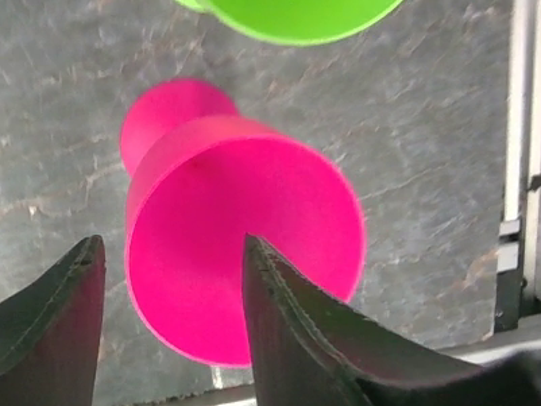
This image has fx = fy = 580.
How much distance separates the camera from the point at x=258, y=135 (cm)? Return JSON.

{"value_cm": 18.2}

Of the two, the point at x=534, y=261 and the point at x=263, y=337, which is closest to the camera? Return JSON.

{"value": "point at x=263, y=337"}

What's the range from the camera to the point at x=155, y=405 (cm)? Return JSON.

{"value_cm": 40.5}

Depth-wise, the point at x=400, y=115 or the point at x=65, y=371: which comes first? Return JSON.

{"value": "point at x=65, y=371"}

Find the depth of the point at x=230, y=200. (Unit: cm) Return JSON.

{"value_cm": 22.5}

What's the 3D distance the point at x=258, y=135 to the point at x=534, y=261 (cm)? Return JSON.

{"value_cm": 38.7}

